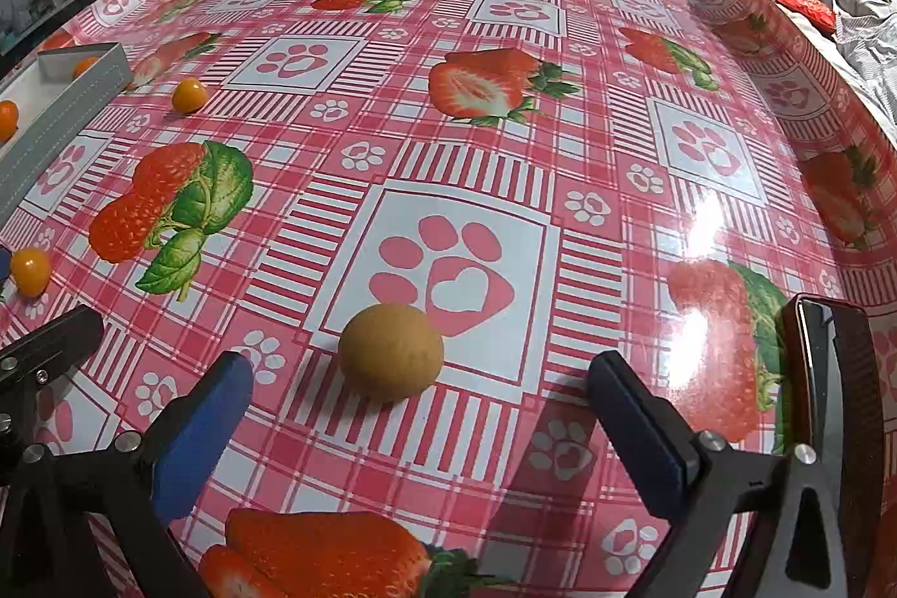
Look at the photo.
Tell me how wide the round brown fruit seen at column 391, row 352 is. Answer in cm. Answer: About 3cm across.
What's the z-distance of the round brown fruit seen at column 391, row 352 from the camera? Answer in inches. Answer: It's roughly 4in from the lens.
